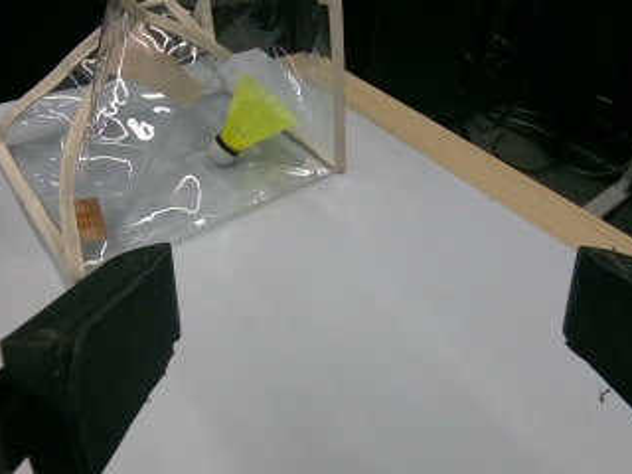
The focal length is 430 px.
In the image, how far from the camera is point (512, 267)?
34.0 centimetres

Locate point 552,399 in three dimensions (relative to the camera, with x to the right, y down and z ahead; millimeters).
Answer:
(148, 103, 262)

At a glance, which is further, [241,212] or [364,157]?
[364,157]

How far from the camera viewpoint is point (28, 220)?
0.347 metres

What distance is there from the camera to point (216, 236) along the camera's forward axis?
34.7 centimetres

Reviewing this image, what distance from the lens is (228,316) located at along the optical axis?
29.4 centimetres

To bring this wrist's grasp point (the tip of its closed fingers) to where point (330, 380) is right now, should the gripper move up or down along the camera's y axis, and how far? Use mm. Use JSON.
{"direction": "down", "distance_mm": 82}

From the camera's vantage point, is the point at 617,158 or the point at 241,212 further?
the point at 617,158

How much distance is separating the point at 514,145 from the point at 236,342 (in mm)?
1661

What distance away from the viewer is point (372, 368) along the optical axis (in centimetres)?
27.3

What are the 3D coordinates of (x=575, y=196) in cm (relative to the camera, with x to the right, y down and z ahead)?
(90.6, -14.1, 145.0)

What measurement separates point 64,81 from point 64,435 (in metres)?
0.436

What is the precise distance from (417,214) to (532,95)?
171.5cm

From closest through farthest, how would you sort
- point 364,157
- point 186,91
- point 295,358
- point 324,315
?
1. point 295,358
2. point 324,315
3. point 186,91
4. point 364,157

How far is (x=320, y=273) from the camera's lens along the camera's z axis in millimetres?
326

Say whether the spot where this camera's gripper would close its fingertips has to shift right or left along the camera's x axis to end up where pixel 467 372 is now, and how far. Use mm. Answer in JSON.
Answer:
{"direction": "right", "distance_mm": 84}

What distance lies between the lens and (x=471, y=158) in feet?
1.592

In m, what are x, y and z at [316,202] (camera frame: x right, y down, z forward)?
(0.001, -0.031, 0.384)

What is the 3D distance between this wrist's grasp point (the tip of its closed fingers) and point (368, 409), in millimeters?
172

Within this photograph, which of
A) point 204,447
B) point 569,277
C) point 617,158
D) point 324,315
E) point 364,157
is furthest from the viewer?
point 617,158

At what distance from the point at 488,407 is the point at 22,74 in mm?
1174

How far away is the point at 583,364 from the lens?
0.281m

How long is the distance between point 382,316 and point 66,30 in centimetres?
108.2

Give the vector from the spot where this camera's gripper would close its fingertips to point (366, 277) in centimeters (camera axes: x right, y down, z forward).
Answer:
(2.5, 2.4, 21.3)

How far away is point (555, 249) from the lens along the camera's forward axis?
356mm

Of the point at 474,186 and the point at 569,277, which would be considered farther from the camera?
the point at 474,186

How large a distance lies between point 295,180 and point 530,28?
5.640 feet
